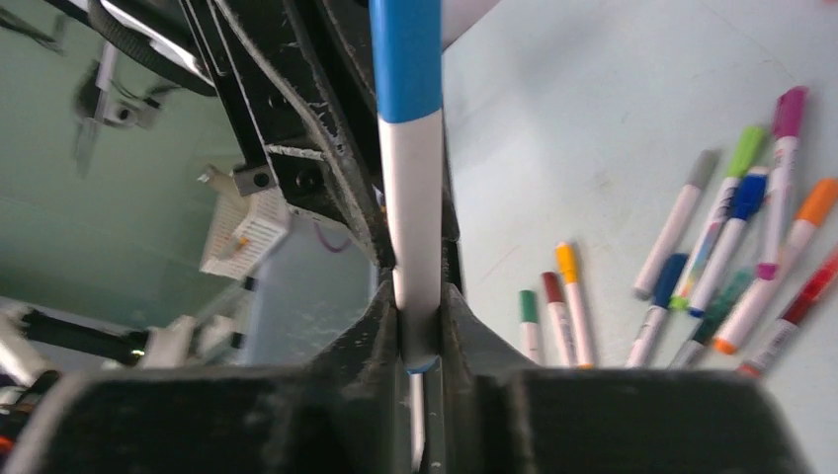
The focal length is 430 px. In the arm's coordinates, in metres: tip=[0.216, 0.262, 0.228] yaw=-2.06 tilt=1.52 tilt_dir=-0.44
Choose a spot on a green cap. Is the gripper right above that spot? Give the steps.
Green cap: pixel (749, 147)
Spot straight below the gripper: (655, 402)
Offset right in the image ≈ 0.114 m
Offset up in the image ≈ 0.147 m
Image right, in the arm's axes = (cos(yaw), sin(yaw)) = (cos(-2.06), sin(-2.06)) = (-0.470, -0.883)
Image up, in the arm's axes = (-sin(yaw), cos(yaw)) = (0.883, -0.470)
Move = offset right × image right + offset up × image up = 0.114 × (-0.470, -0.883) + 0.147 × (0.883, -0.470) = (0.076, -0.170) m
Goal = tip + move = (0.216, 0.262) + (0.076, -0.170) = (0.292, 0.092) m
Length of the move = √(0.076² + (-0.170)²) = 0.186 m
Lined up (within 0.02 m)? 0.186 ≥ 0.02, so no
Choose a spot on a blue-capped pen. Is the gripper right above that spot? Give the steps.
Blue-capped pen: pixel (749, 197)
Spot straight below the gripper: (655, 402)
Offset right in the image ≈ 0.100 m
Offset up in the image ≈ 0.111 m
Image right, in the arm's axes = (cos(yaw), sin(yaw)) = (cos(-2.06), sin(-2.06)) = (-0.470, -0.883)
Image up, in the arm's axes = (-sin(yaw), cos(yaw)) = (0.883, -0.470)
Move = offset right × image right + offset up × image up = 0.100 × (-0.470, -0.883) + 0.111 × (0.883, -0.470) = (0.051, -0.140) m
Goal = tip + move = (0.216, 0.262) + (0.051, -0.140) = (0.267, 0.122) m
Length of the move = √(0.051² + (-0.140)²) = 0.149 m
Lined up (within 0.02 m)? 0.149 ≥ 0.02, so no
